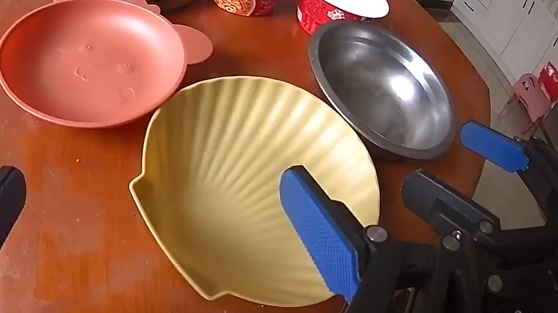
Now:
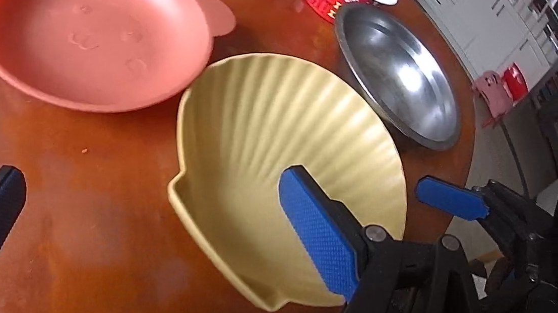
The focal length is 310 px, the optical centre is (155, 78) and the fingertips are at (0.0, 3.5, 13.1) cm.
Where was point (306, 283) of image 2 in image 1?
[256, 283]
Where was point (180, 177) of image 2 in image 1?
[138, 180]
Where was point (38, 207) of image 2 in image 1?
[38, 207]
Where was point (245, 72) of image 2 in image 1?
[218, 94]
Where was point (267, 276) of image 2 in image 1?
[216, 271]
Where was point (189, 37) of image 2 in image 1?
[168, 66]
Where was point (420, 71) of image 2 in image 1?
[415, 80]
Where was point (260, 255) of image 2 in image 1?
[214, 252]
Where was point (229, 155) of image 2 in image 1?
[198, 166]
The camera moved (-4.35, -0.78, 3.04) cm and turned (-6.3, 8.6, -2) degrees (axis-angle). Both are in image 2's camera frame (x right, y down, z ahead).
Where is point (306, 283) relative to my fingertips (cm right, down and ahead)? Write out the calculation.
Match in image 1: (256, 283)
Lens distortion: too large to triangulate
Depth ≈ 11.2 cm
Right of the camera ≈ 7.3 cm
Down from the camera ≈ 10.0 cm
Offset = (right, down, depth) - fingertips = (7.3, 10.0, 11.2) - (0.0, 3.5, 13.1) = (7.3, 6.5, -1.9) cm
Would closing now pinch that exact spot? no
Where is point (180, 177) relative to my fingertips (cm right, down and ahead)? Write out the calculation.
Match in image 1: (138, 180)
Lens distortion: small
Corrected for the turn = (138, 180) rotated by (6.3, -8.6, 2) degrees = (89, 144)
Disparity in x = 89 - 180 = -91 px
Pixels from centre = 89 - 155 = -66 px
Depth = (focal length × move right - pixels from centre × move ahead) / disparity = (310 × (-4.35) - (-66) × 3.04) / (-91) = (-1348.5 - (-200.64)) / (-91) = -1147.86 / (-91) = 12.6 cm
Right of the camera ≈ 1.1 cm
Down from the camera ≈ 4.2 cm
Offset = (right, down, depth) - fingertips = (1.1, 4.2, 12.6) - (0.0, 3.5, 13.1) = (1.1, 0.7, -0.5) cm
Would closing now pinch that exact spot? yes
